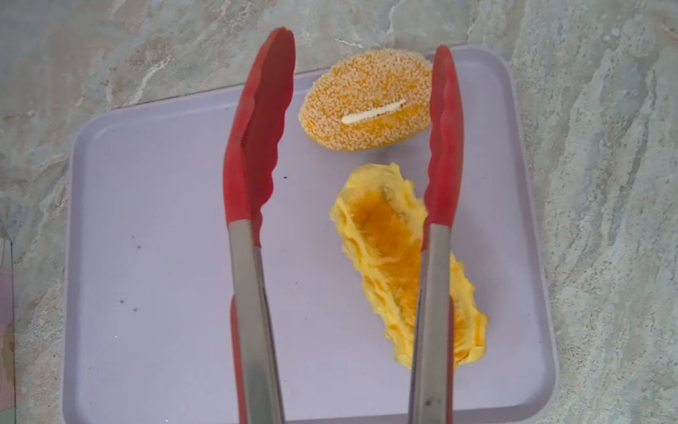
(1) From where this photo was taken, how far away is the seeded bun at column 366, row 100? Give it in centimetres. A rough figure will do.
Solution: 27 cm
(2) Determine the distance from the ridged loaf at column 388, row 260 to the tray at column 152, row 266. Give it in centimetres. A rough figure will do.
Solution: 21 cm
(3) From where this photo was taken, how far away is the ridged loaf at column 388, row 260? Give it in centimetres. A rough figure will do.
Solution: 24 cm
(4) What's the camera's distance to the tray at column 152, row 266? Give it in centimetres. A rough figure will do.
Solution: 31 cm
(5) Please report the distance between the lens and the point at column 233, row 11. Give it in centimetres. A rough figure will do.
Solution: 38 cm
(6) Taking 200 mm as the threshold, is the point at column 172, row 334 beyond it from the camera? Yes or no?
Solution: Yes
